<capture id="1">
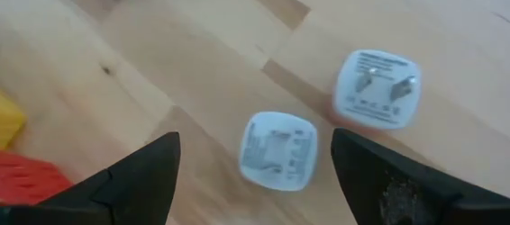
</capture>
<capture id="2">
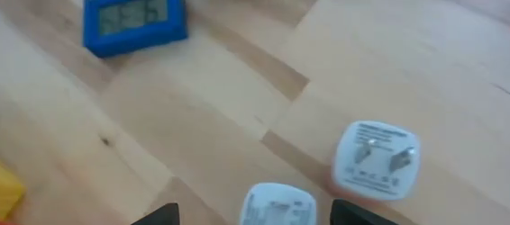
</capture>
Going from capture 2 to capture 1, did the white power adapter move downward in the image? no
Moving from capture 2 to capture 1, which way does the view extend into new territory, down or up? down
